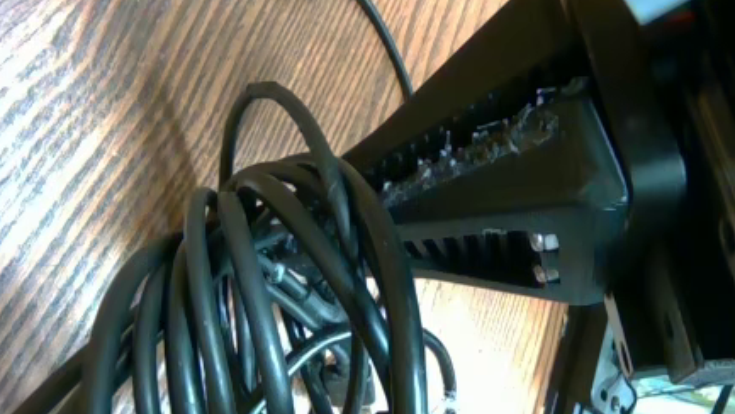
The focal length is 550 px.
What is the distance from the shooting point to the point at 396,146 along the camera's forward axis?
4.69 inches

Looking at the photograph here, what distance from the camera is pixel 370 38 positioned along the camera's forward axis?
0.22 meters

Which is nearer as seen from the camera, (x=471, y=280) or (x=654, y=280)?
(x=654, y=280)

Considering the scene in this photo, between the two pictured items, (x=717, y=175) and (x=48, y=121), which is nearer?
(x=717, y=175)

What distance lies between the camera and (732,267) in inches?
3.30

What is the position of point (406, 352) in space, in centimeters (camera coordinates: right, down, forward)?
(0.6, 2.1, 7.9)

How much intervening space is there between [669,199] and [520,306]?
217 millimetres

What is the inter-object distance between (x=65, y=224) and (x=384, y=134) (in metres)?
0.09

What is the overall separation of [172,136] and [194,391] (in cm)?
9.2

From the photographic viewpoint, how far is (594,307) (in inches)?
12.55

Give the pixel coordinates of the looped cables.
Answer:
(275, 340)

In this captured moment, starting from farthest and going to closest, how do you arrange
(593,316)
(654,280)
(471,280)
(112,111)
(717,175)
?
(593,316) > (112,111) > (471,280) > (654,280) > (717,175)

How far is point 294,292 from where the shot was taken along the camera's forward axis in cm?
13.7

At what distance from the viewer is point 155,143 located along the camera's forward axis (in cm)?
16.2

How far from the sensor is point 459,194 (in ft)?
0.35

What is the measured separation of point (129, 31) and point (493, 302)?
7.83 inches

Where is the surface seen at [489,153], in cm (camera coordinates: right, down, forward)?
(2.3, -1.0, 10.3)

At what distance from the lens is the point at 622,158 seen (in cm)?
8.8
